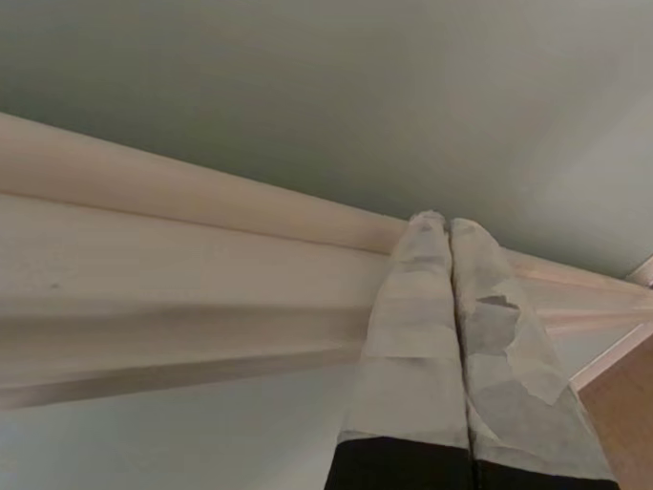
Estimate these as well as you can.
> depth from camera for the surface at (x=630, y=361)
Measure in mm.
659 millimeters.
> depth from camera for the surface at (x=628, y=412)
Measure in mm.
652 millimeters.
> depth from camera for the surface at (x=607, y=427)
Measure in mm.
661 millimeters.
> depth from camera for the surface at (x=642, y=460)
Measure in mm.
638 millimeters.
